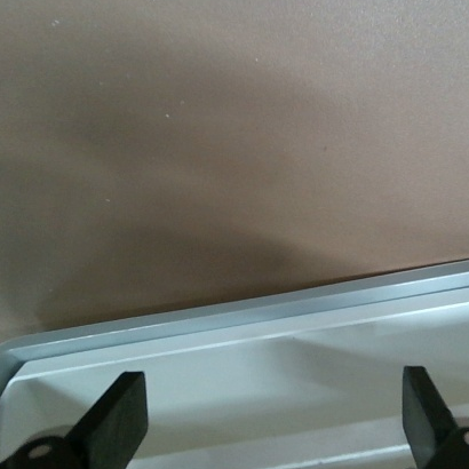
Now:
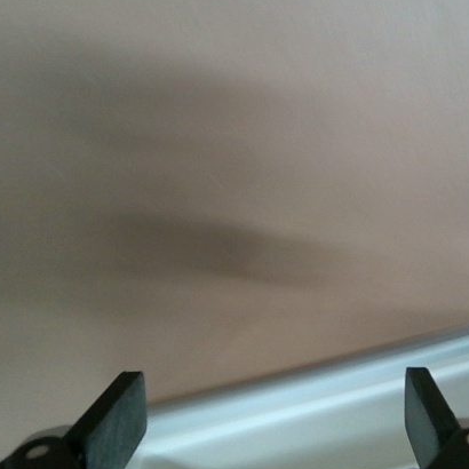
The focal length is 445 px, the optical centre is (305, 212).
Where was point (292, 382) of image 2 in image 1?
[240, 305]
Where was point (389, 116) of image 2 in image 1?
out of view
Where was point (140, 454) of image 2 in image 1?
[27, 379]
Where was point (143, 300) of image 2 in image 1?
[47, 168]
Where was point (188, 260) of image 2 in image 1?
[109, 114]
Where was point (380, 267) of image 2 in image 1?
[372, 154]
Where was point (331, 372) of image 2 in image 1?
[292, 296]
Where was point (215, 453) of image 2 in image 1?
hidden
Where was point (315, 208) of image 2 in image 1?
[289, 53]
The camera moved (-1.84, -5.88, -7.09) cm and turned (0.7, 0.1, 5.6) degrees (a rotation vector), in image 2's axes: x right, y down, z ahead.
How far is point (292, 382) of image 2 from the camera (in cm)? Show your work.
In image 1: (240, 305)
Lens distortion: small
Without the rotation = (240, 305) rotated by (-0.7, -0.1, -5.6) degrees = (249, 317)
Shift in y = 317 - 382 = -65 px
Pixels from centre = 317 - 212 = 105 px
Depth = (focal length · move down - pixels from centre · move ahead) / shift = (445 · (-5.88) - 105 · (-7.09)) / (-65) = (-2616.6 - (-744.45)) / (-65) = -1872.15 / (-65) = 28.8 cm
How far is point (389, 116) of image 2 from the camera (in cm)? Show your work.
In image 1: out of view, so can't triangulate
Depth by eye ≈ 23.2 cm
